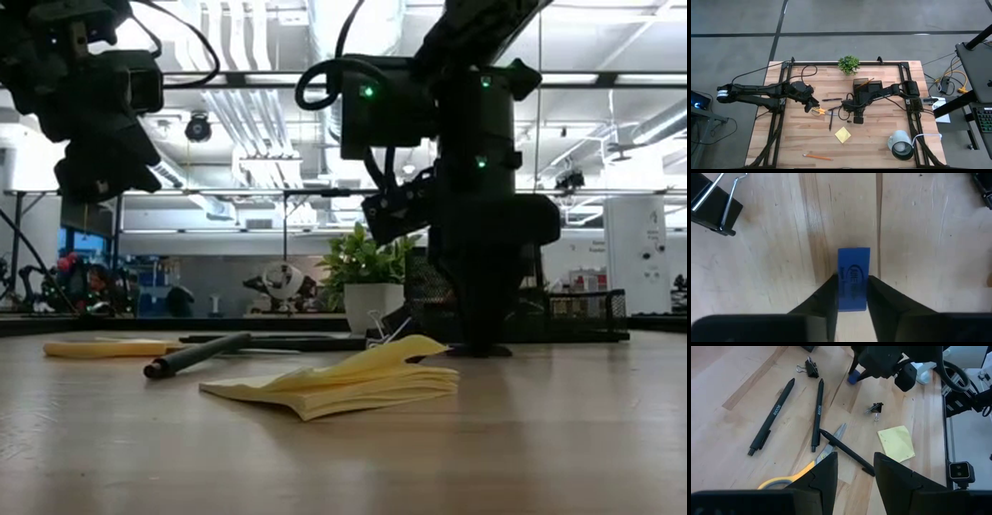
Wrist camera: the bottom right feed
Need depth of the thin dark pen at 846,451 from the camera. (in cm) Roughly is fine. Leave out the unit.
26

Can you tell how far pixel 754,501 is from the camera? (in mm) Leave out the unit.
35

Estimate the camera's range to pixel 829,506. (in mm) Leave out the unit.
75

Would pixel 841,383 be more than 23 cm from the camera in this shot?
Yes.

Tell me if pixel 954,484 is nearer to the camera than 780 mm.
Yes.

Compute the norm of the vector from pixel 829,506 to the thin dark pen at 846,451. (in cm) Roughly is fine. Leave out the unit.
19

